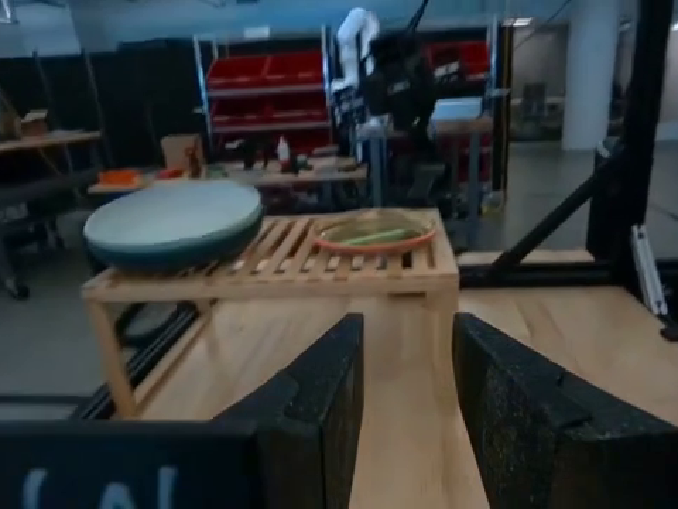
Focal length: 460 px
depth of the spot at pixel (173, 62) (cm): 440.7
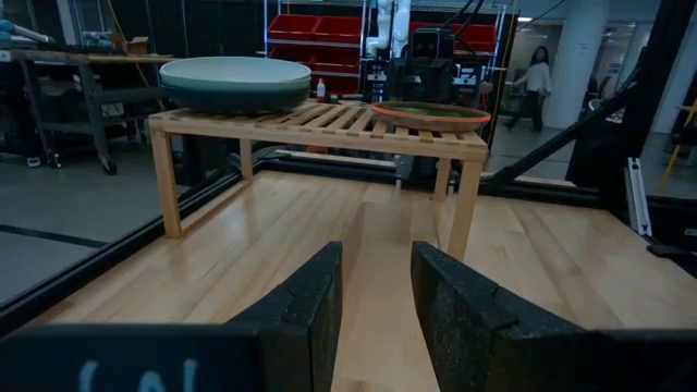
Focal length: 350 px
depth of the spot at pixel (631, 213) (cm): 62.0
